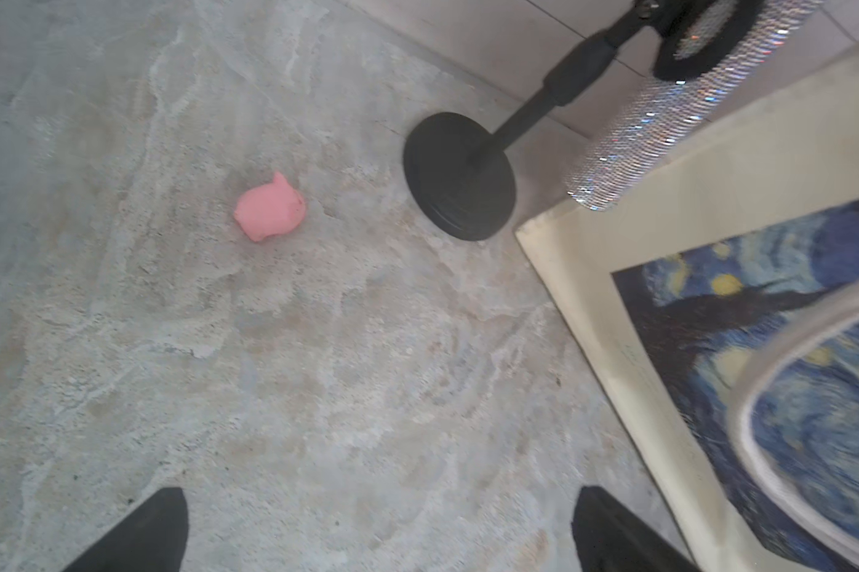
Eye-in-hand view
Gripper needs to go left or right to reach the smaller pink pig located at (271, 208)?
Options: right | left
left
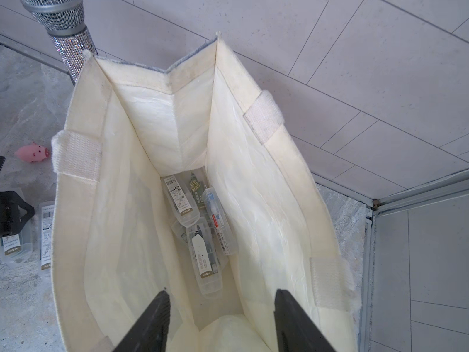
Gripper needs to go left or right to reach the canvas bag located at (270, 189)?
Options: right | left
right
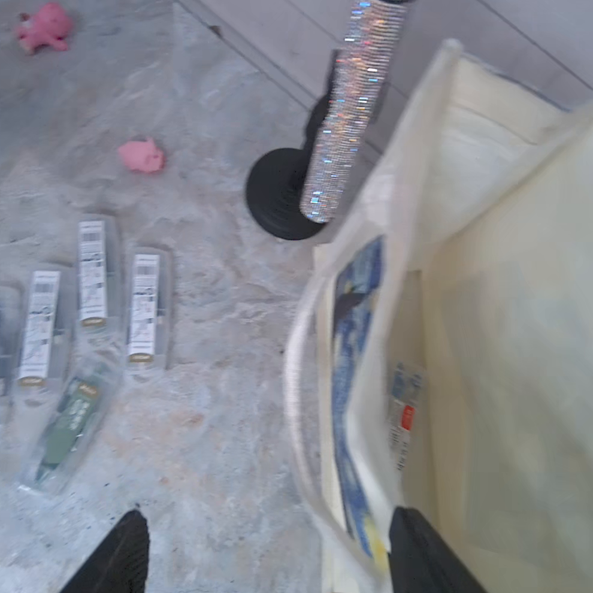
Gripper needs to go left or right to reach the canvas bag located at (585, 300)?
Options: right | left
right
